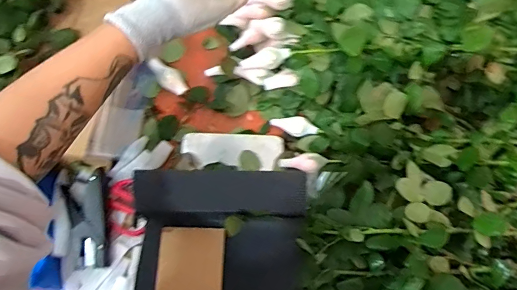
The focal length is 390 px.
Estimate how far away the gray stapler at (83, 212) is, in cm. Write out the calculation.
Opposite edges: (84, 170), (89, 265)
True size ≈ 15.0 cm
Size in pixels = √((89 - 84)² + (265 - 170)²) = 95 px
Depth = focal length × true size / size in pixels = 390 × 15.0 / 95 = 61.6 cm
